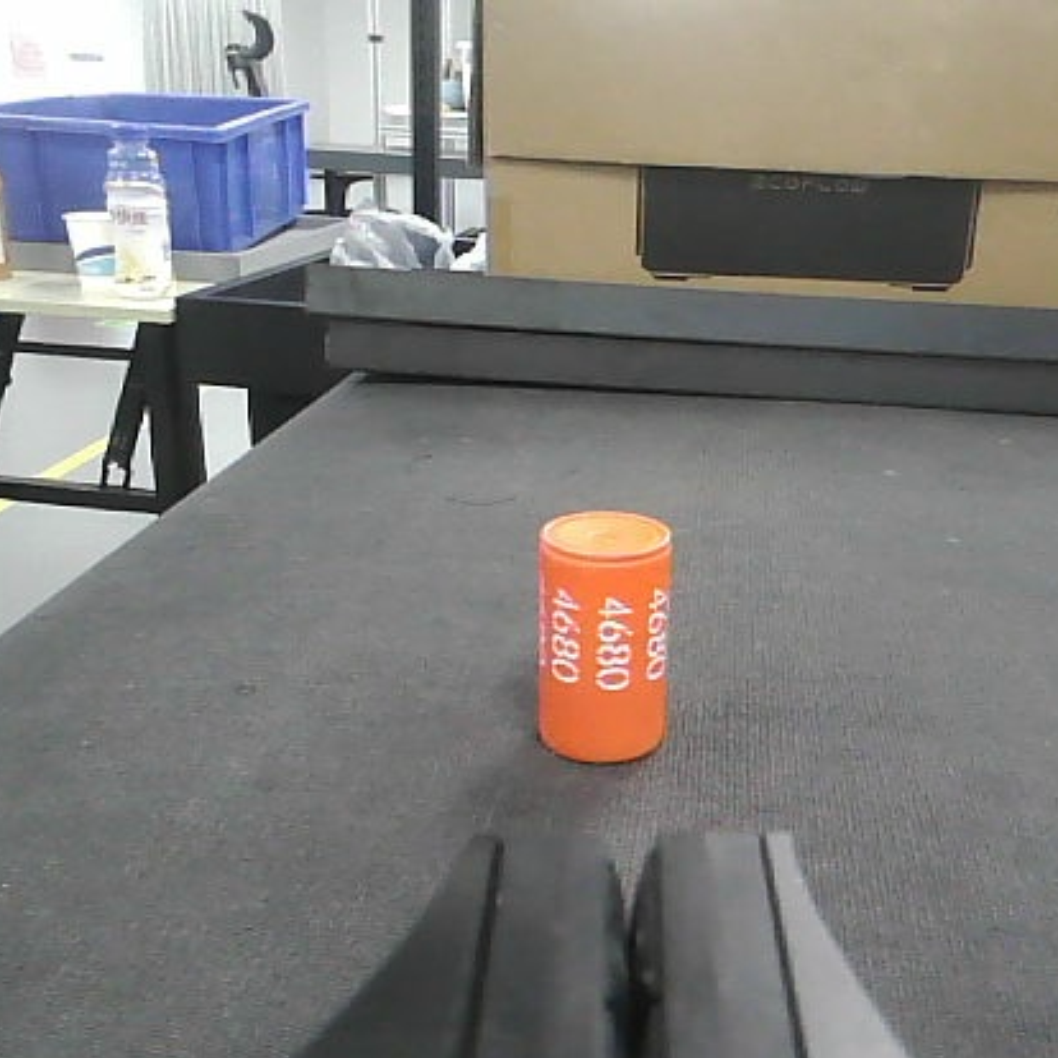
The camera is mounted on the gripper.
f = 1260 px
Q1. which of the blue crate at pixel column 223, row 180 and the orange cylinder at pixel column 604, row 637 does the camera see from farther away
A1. The blue crate.

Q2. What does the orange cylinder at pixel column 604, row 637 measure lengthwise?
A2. 8.8 centimetres.

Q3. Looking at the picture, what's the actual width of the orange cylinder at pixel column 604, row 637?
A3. 4.4 centimetres.

